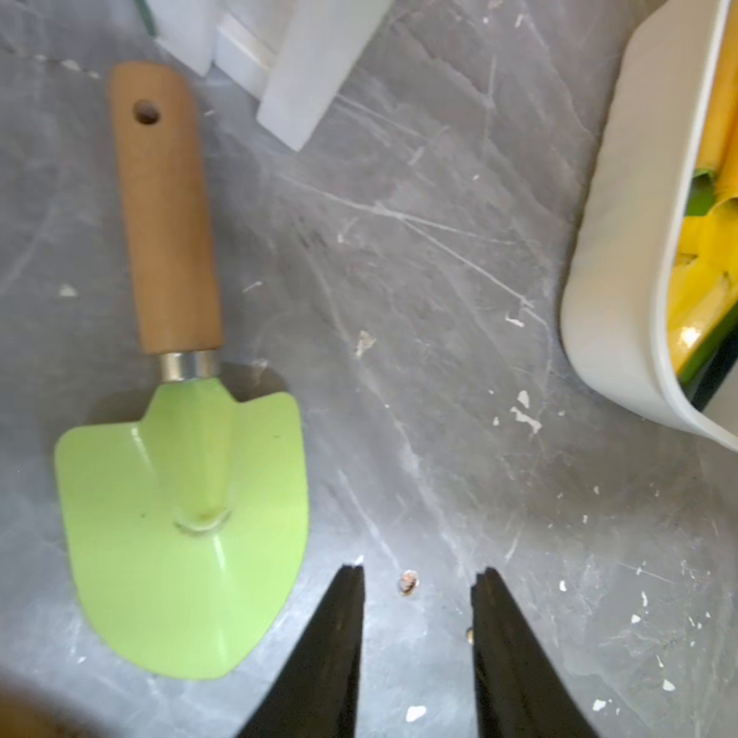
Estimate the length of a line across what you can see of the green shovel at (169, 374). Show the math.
Real size ≈ 18.7 cm
Edge pixels: (133, 62), (205, 678)
Size in the image = √((205 - 133)² + (678 - 62)²) = 620 px
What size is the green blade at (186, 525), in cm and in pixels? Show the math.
Real size ≈ 10.1 cm
Edge pixels: (172, 383), (202, 678)
Size in the image = √((202 - 172)² + (678 - 383)²) = 297 px
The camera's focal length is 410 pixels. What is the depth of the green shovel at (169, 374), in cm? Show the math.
Distance from the camera = focal length · real size / size in the image = 410 · 18.7 / 620 = 12.4 cm
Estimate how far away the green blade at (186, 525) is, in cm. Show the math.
Distance from the camera = focal length · real size / size in the image = 410 · 10.1 / 297 = 13.9 cm
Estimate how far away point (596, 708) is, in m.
0.256
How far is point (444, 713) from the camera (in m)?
0.200
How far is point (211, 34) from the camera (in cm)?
12.6
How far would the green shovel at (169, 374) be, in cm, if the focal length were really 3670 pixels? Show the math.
Distance from the camera = focal length · real size / size in the image = 3670 · 18.7 / 620 = 110.7 cm
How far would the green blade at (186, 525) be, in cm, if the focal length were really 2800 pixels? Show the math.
Distance from the camera = focal length · real size / size in the image = 2800 · 10.1 / 297 = 95.2 cm
